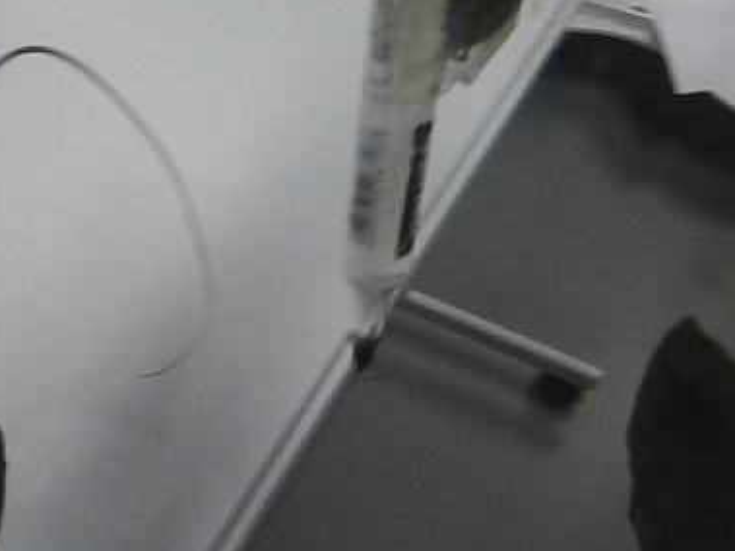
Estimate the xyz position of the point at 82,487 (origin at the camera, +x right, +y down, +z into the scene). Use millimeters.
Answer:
(-125, 93, 418)

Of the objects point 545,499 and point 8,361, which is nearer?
point 8,361

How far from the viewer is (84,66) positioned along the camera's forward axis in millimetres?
411

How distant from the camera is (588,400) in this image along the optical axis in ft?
4.660

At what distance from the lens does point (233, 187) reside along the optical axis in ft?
1.578

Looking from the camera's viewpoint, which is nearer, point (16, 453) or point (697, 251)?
point (16, 453)

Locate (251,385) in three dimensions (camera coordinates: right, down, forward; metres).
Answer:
(-0.061, 0.057, 0.496)

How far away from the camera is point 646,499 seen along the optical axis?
0.345 ft

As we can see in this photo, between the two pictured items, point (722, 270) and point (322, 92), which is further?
point (722, 270)

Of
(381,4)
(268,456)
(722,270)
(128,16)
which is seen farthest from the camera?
(722,270)

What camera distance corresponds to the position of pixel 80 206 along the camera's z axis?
16.25 inches

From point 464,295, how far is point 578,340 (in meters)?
0.184

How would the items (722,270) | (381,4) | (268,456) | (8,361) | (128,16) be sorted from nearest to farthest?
(381,4)
(8,361)
(128,16)
(268,456)
(722,270)

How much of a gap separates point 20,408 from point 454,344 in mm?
1109

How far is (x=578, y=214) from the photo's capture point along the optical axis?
63.79 inches

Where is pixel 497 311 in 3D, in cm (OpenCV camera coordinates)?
(20.2, 5.5, 150.1)

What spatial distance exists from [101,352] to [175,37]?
0.153 m

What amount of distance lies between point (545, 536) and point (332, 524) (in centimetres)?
28.3

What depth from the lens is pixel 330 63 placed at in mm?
530

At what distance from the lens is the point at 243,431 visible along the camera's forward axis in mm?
494

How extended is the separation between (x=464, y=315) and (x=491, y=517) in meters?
0.283

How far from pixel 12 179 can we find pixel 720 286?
137.4 centimetres

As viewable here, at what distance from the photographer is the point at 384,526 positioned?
129.5 centimetres
